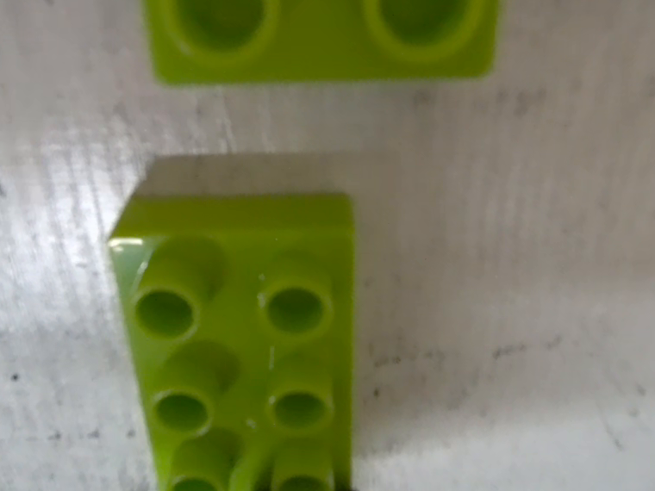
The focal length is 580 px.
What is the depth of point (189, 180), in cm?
8.4
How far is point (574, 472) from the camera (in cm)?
11.6
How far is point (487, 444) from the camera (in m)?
0.112
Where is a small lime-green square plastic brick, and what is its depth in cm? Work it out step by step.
Position in the image: (231, 269)
Opposite edges: (139, 387), (350, 384)
Size in the image = √((350 - 139)² + (387 - 384)²) = 211 px
Actual size ≈ 3.1 cm
Depth = focal length × actual size / size in the image = 580 × 3.1 / 211 = 8.5 cm
